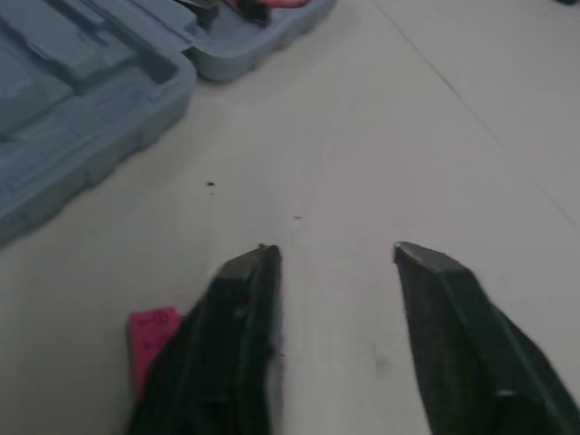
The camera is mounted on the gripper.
Seen from the camera, which is farther off, the spot at (423, 385) or the spot at (311, 245)?
The spot at (311, 245) sits farther back.
Is it more than 20 inches from the camera to the spot at (180, 10)? True or false?
false
What's the camera's distance to the spot at (231, 153), in inches?
The spot at (231, 153) sits about 7.8 inches away.
The spot at (180, 10) from the spot at (231, 153), distance, in inches?
About 3.1 inches, straight-line.
The spot at (444, 261) further away than the spot at (266, 219)? True or false?
false
the depth at the spot at (100, 330), in inches?
Roughly 5.8 inches.
